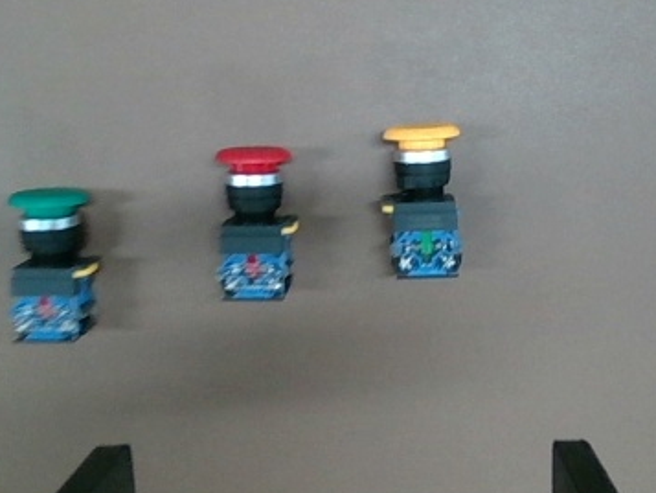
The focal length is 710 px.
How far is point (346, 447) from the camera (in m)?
0.405
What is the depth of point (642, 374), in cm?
40.1
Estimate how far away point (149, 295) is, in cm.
39.4
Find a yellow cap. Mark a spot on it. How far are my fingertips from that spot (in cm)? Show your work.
Where the fingertips would meet: pixel (343, 455), depth ≈ 16.4 cm
Yellow cap: pixel (432, 137), depth ≈ 36.1 cm
Ahead = object depth − fingertip depth = 36.1 − 16.4 = 19.7 cm
Right of the fingertips ≈ 3.2 cm
Down from the fingertips ≈ -9.0 cm
Distance = √(ahead² + right² + down²) = √(19.7² + 3.2² + (-9.0)²) = 21.9 cm
